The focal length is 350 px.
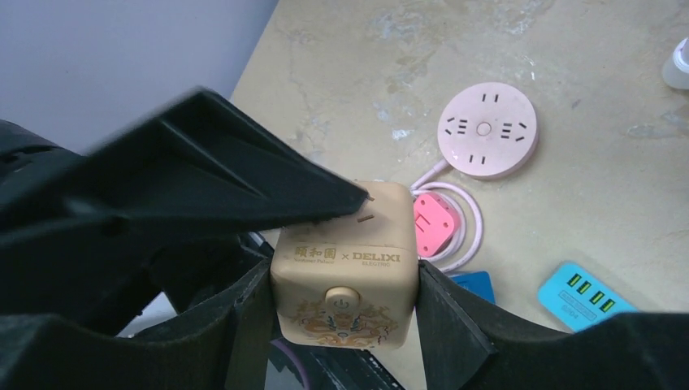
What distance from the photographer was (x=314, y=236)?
0.414 ft

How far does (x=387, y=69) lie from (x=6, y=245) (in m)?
0.441

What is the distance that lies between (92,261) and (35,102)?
1.685 feet

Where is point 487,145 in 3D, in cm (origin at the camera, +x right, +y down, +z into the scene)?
(14.3, -5.6, 36.7)

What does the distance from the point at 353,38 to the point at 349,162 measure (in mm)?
178

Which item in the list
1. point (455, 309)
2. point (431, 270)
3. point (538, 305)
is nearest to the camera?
point (455, 309)

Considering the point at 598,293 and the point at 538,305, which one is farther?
the point at 538,305

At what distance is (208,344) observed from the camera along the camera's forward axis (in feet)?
0.226

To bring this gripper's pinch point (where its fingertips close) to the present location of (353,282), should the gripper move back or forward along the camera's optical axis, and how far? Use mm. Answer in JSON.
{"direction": "back", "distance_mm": 32}

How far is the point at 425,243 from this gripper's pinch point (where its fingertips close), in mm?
271

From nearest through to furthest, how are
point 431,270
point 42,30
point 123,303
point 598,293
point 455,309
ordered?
point 455,309
point 431,270
point 123,303
point 598,293
point 42,30

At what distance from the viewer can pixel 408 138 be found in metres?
0.444

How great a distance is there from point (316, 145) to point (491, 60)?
255mm

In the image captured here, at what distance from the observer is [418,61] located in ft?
1.456

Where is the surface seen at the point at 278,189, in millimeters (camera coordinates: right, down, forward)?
(-26, -4, 125)

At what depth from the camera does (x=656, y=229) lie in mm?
315

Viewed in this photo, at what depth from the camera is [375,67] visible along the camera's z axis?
18.72 inches

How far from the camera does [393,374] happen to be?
17.16 inches

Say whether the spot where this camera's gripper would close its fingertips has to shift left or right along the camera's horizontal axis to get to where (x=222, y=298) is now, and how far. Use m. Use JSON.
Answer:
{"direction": "left", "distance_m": 0.032}

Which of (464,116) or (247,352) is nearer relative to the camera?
(247,352)

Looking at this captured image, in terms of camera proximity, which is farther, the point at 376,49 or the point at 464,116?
the point at 376,49

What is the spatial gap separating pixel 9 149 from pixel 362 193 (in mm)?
164

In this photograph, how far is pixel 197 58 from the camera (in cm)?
57.3

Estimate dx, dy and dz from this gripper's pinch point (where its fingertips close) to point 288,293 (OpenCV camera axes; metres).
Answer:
(-0.020, 0.007, -0.025)

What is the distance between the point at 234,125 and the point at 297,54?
45.6 centimetres

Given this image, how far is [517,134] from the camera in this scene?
353 millimetres

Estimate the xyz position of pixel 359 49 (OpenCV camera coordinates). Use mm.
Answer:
(12, -209, 491)
